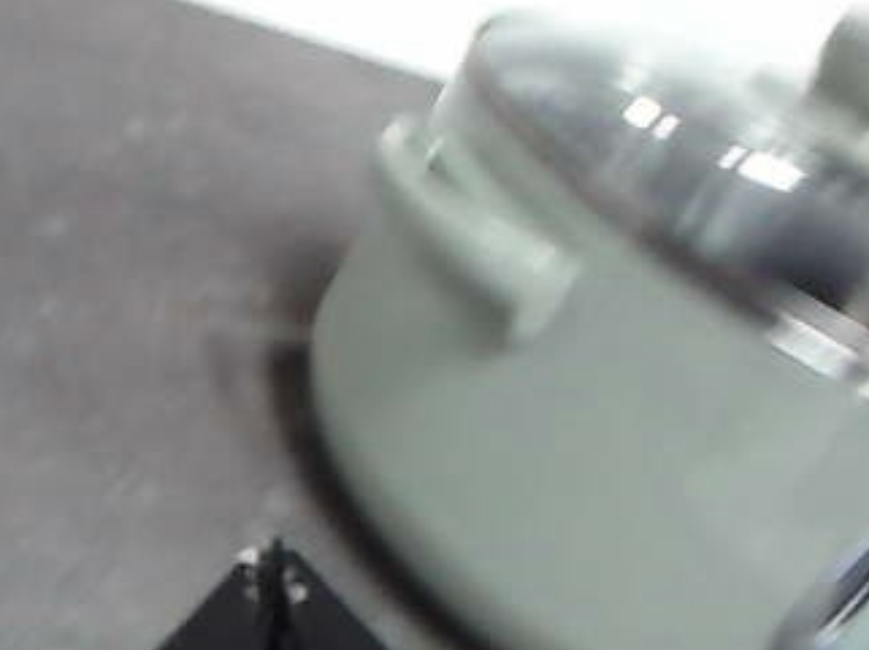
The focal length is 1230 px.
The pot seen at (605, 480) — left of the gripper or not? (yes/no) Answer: No.
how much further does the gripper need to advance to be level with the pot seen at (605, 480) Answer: 0.171 m.
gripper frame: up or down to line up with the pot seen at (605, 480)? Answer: Down.
